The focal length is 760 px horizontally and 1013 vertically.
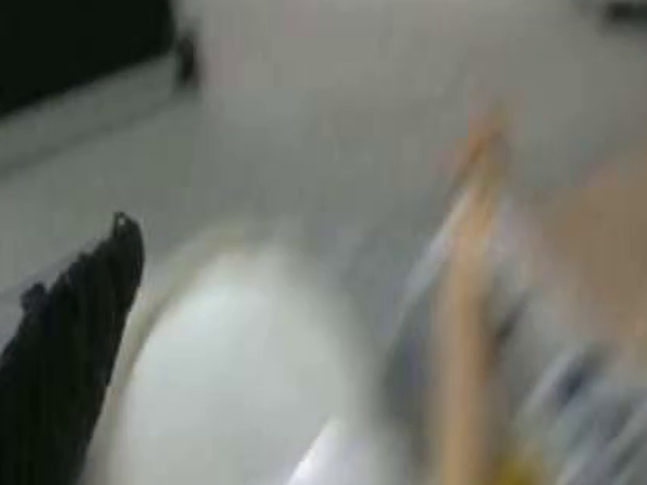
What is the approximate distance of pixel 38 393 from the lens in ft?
0.30

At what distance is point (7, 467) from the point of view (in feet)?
0.28

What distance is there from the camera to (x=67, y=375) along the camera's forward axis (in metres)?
0.10

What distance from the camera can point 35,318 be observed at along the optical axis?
0.308 ft
